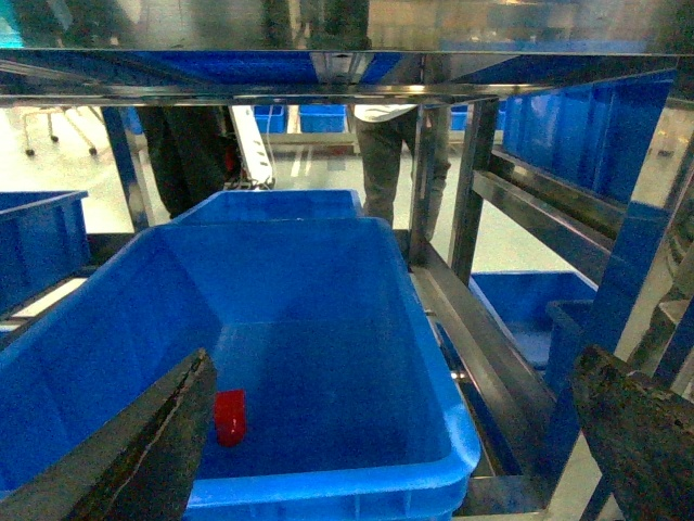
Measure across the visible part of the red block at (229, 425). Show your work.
Actual size ≈ 5.5 cm
Edges: (228, 391), (231, 446)
Size in the image = √((231 - 228)² + (446 - 391)²) = 55 px
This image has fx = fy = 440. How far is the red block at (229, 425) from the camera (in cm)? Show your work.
Depth = focal length × actual size / size in the image = 440 × 5.5 / 55 = 44.0 cm
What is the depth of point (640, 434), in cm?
8.1
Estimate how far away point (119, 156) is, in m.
0.954
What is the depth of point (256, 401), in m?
0.520
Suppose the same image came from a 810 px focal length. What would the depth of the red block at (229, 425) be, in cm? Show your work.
Depth = focal length × actual size / size in the image = 810 × 5.5 / 55 = 81.0 cm
